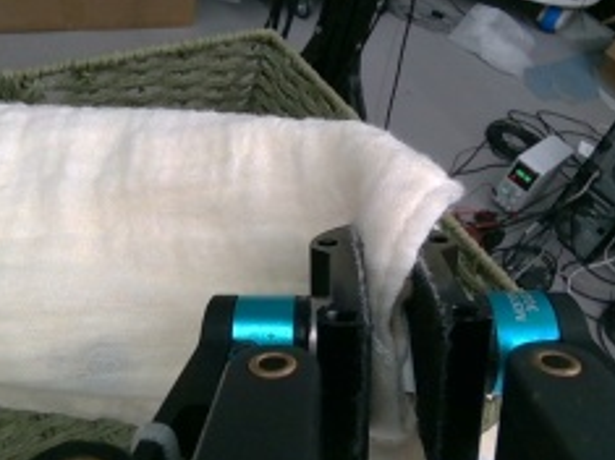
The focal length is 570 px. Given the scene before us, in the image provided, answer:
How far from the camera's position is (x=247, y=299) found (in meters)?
0.086

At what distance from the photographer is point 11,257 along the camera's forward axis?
125 mm

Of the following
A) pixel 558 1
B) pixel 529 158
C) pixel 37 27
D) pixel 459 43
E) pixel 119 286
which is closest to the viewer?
pixel 119 286

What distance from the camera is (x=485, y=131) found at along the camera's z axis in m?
1.823

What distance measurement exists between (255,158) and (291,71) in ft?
0.704

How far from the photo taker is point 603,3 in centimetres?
262.6

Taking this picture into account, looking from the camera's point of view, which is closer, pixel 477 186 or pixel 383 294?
pixel 383 294

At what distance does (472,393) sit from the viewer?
0.076m

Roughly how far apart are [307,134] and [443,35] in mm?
2248

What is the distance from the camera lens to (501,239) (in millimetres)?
1456

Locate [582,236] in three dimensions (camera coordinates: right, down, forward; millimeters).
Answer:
(711, 17, 1452)

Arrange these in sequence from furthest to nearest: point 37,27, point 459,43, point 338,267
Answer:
point 459,43 > point 37,27 > point 338,267

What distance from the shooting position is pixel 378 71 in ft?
6.249

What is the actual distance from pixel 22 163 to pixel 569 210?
4.972 ft

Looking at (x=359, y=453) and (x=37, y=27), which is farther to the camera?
(x=37, y=27)

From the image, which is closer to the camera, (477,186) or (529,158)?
(529,158)

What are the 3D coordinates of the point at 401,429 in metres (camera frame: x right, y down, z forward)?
(0.016, 0.033, 0.092)

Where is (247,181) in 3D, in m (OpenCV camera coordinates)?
(-0.014, -0.011, 0.137)

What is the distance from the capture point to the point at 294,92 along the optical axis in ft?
1.130

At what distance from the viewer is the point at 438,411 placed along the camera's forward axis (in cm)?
7.8

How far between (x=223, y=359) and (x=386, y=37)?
6.999ft

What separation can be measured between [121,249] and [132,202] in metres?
0.012

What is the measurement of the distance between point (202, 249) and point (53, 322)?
36mm
